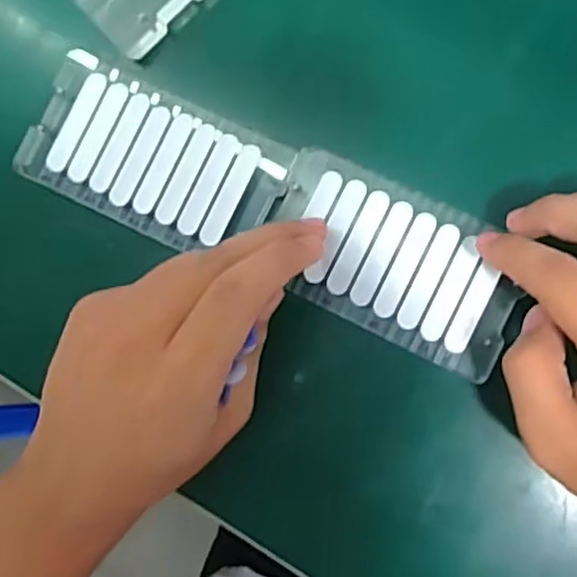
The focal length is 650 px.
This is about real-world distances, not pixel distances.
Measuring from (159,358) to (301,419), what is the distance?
0.088m

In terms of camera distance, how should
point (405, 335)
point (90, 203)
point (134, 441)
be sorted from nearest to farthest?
1. point (134, 441)
2. point (405, 335)
3. point (90, 203)

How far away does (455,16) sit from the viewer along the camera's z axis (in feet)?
0.995

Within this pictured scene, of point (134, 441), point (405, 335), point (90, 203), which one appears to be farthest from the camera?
point (90, 203)

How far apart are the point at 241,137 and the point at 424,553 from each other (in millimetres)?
210

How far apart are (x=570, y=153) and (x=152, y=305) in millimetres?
197

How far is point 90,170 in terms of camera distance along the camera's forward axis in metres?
0.328

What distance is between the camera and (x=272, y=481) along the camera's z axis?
1.032ft

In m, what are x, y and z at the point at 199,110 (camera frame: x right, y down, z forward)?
(-0.040, -0.085, 0.316)

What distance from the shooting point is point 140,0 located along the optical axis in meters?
0.324

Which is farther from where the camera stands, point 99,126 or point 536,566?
point 99,126

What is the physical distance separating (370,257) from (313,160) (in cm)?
5.3

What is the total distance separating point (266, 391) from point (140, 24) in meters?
0.186

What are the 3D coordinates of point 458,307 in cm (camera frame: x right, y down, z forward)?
(7.7, 0.8, 28.6)

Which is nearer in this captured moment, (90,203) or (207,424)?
(207,424)

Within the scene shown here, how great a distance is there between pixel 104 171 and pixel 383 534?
0.215 meters

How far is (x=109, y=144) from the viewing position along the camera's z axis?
32.7cm

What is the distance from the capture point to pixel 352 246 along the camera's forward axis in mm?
298

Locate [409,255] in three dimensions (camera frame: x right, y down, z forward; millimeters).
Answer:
(55, -15, 291)

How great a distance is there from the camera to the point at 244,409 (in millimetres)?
287

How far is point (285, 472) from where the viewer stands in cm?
31.4

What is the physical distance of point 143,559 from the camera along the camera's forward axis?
856mm

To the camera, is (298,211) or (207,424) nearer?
(207,424)
